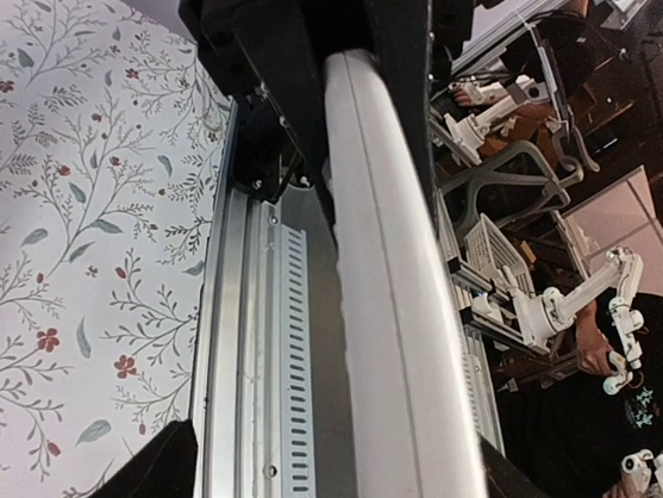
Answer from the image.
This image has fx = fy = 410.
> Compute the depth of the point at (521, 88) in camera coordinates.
74.3 cm or so.
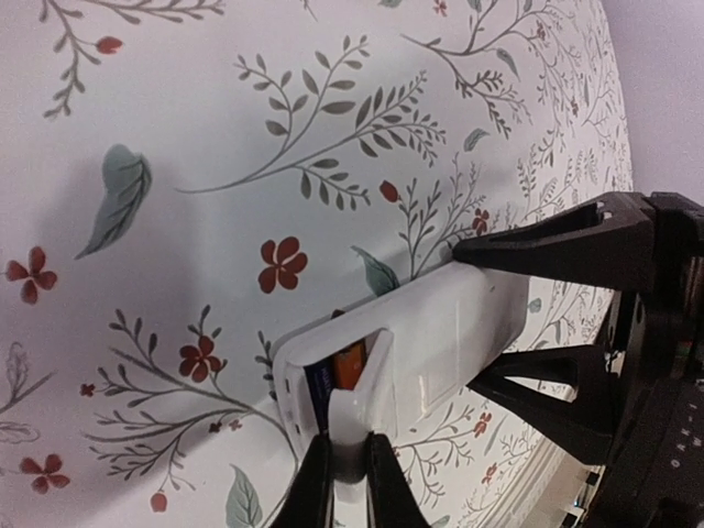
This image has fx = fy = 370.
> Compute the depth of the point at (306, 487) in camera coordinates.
6.7 cm or so.
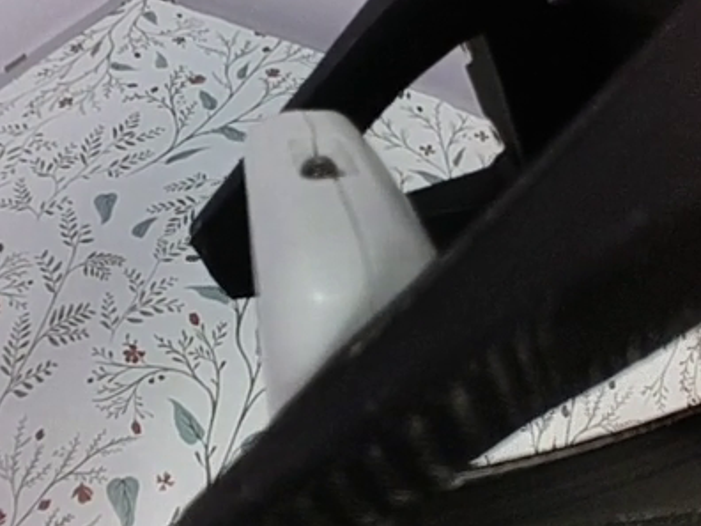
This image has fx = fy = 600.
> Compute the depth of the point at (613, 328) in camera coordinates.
3.4 cm or so.
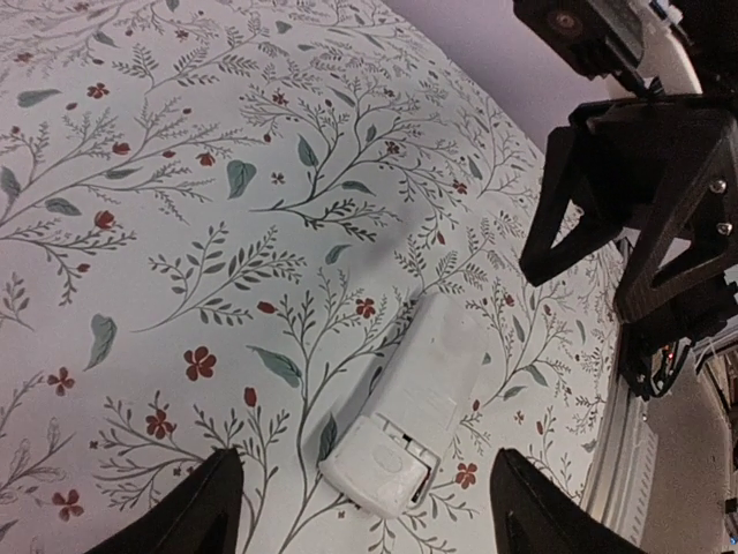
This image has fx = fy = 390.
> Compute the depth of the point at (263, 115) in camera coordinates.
27.3 cm or so.
